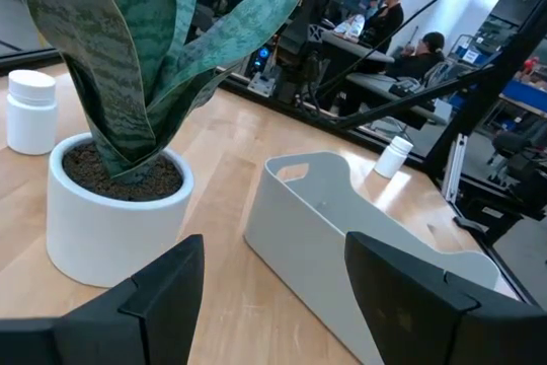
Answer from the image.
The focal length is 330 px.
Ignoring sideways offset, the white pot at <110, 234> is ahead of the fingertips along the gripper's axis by 0.086 m.
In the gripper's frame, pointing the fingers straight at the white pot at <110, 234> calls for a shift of 0.093 m left and 0.044 m down.
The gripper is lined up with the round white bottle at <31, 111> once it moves 0.202 m left and 0.019 m up.
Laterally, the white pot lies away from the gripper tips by 0.093 m left.
